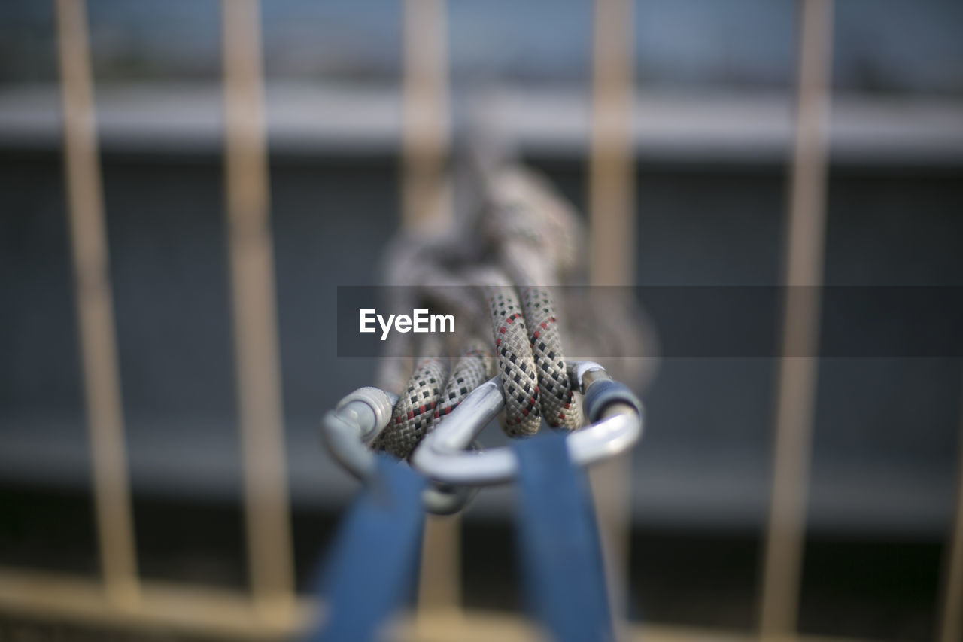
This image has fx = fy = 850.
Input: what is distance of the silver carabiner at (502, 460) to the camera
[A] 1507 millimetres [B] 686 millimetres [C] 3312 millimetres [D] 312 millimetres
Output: [D]
